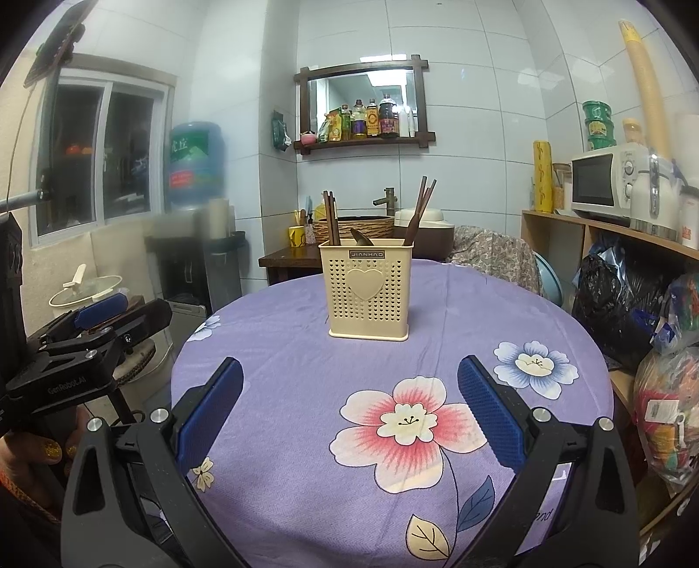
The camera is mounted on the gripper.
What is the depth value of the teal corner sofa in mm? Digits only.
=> no teal corner sofa in view
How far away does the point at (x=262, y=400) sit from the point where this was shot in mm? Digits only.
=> 297
